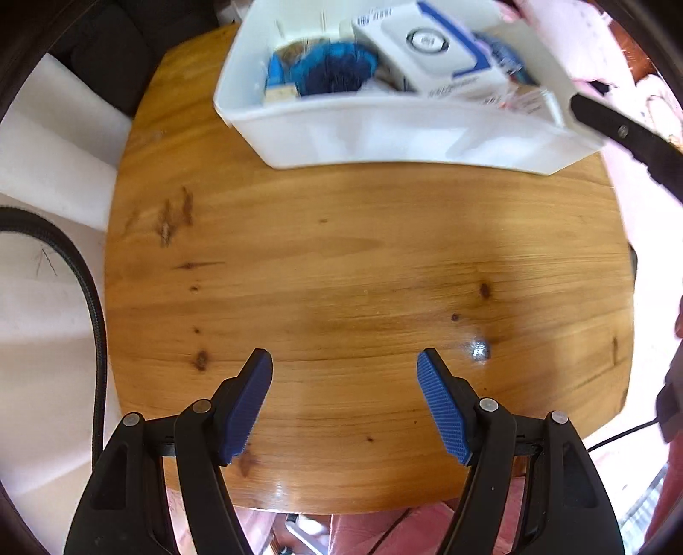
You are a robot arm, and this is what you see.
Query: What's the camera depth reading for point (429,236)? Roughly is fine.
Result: 0.20 m
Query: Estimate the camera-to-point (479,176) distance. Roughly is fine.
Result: 0.20 m
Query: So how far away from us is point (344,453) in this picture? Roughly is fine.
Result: 0.20 m
